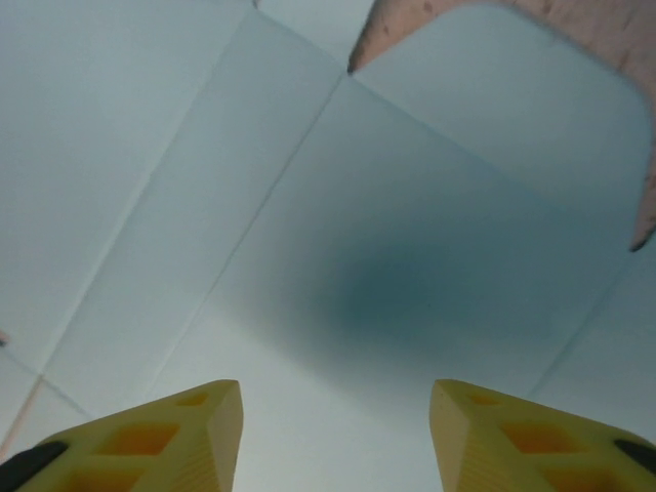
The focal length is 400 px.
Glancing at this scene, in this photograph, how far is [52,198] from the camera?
0.141 metres

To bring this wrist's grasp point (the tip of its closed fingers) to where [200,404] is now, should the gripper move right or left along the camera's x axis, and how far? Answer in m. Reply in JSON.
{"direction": "left", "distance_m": 0.027}

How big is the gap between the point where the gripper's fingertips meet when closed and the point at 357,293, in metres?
0.044

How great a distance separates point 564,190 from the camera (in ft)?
0.399

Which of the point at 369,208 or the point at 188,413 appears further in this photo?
the point at 369,208

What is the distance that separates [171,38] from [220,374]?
115 mm

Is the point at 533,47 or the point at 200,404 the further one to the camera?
the point at 533,47

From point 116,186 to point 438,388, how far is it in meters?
0.122

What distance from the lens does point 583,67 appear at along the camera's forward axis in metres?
0.119

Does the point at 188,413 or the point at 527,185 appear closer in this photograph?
the point at 188,413

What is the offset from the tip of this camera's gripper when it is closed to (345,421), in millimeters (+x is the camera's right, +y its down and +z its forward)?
(4, 23, 41)

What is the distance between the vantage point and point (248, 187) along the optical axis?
0.436 ft

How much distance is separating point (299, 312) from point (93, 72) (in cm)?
10.8

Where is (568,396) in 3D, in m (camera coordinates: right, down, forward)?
(0.075, 0.046, 0.125)

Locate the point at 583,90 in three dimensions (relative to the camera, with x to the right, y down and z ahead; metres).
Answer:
(0.076, -0.048, 0.119)

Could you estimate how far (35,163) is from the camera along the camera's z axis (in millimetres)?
141

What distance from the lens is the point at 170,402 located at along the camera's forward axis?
79 millimetres

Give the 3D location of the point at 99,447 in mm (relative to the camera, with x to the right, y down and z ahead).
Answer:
(-37, 32, 64)

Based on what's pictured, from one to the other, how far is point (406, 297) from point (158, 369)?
90mm

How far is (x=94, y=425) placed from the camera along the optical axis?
0.227 feet

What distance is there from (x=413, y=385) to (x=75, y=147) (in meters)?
0.142

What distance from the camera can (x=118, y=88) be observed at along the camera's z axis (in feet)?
0.446

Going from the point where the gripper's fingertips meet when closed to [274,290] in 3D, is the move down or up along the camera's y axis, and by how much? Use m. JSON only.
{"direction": "up", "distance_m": 0.021}

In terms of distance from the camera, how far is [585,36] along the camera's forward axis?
0.118 m

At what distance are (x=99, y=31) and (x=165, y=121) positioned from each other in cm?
3.9
